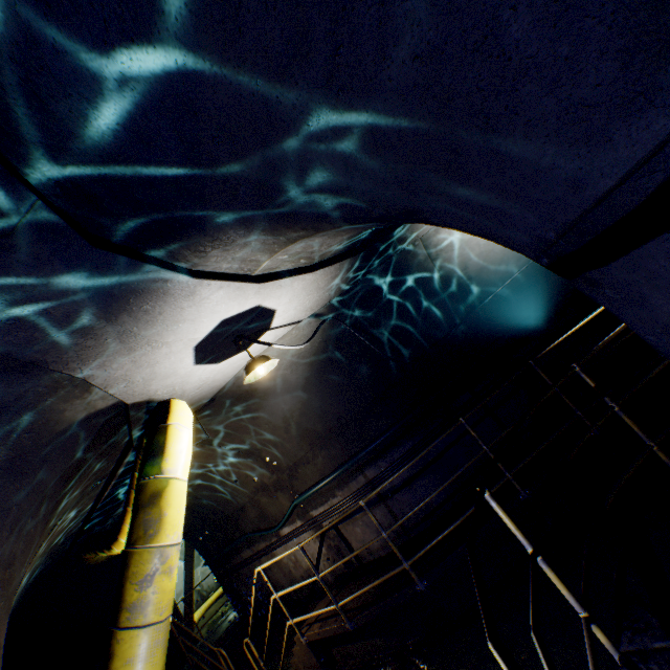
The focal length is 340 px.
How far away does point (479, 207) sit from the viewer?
161 cm

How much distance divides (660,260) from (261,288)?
2898 mm

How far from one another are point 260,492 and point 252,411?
8.53 ft

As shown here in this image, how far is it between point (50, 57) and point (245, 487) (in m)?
7.90

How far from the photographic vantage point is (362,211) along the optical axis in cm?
210

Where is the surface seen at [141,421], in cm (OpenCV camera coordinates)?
(-239, 107, 415)

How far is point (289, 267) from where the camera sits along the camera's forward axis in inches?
142

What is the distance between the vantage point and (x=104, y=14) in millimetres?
1066

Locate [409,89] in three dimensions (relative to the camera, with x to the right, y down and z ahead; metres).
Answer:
(0.27, -0.88, 1.21)

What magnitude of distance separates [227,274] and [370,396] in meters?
4.00

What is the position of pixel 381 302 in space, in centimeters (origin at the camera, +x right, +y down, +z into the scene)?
(83, -58, 594)

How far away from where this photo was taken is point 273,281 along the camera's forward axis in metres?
3.42

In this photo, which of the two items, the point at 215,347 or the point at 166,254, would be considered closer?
the point at 166,254

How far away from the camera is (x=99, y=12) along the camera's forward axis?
1.06 meters

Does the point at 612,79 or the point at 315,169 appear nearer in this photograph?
the point at 612,79

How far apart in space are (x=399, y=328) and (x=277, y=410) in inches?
107

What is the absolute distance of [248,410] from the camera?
5.98 m

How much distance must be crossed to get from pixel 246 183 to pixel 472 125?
1166mm

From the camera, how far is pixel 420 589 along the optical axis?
4477 millimetres

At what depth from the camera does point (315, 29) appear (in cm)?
111

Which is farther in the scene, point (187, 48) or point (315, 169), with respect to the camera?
point (315, 169)

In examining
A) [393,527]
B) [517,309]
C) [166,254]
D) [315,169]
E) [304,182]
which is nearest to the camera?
[315,169]

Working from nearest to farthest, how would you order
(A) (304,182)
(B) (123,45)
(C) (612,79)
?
(C) (612,79) < (B) (123,45) < (A) (304,182)
